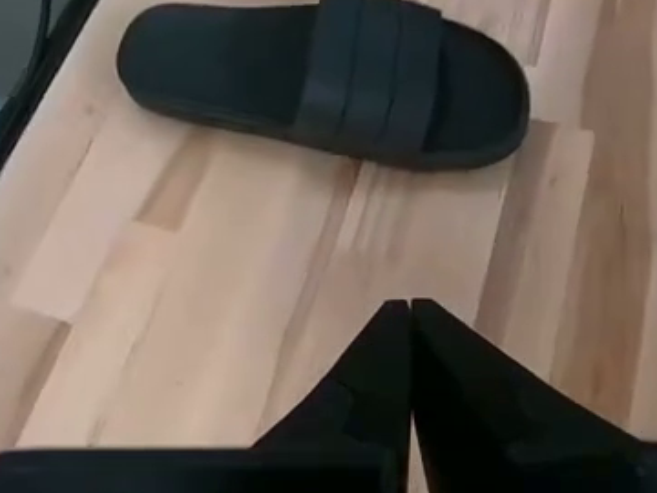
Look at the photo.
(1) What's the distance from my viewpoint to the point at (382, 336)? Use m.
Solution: 0.087
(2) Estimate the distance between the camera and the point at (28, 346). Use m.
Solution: 0.350
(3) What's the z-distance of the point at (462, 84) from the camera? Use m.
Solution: 0.341
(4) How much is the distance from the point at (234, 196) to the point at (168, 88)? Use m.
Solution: 0.076
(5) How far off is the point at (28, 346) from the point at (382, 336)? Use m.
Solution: 0.322
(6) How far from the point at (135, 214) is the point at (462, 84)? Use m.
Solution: 0.213
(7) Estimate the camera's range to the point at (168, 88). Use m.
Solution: 0.361
